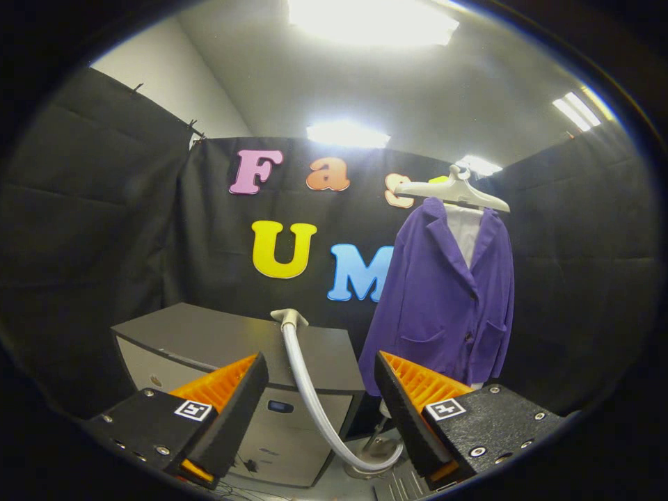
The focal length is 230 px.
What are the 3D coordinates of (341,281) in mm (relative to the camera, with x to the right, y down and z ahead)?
(37, 176, 1124)

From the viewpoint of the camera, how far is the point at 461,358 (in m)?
0.464

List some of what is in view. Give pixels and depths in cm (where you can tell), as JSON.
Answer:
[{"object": "white hose", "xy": [314, 403]}, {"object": "grey cabinet", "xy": [231, 348], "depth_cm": 38.8}, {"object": "purple jacket", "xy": [442, 306], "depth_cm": 50.8}, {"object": "white hanger", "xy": [457, 189]}, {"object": "pale fitting", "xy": [289, 318]}]

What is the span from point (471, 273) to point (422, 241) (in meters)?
0.165

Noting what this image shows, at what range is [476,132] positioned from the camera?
83.52 inches

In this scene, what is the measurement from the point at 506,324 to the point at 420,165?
1.197 metres

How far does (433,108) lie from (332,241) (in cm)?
223.4

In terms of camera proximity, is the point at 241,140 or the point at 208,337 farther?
the point at 241,140

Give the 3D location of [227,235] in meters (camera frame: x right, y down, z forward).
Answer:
(-0.524, -0.090, 1.044)

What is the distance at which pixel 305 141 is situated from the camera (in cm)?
122.9

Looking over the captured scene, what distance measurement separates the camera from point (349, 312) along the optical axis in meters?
1.104

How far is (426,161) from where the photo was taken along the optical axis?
4.363 feet

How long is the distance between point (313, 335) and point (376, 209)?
0.876 metres

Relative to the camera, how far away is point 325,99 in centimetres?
200.5

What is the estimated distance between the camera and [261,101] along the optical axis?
1.956 metres

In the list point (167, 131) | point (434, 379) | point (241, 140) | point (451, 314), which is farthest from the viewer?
point (241, 140)

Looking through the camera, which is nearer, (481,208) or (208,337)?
(208,337)

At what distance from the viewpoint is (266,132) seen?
270.4 cm
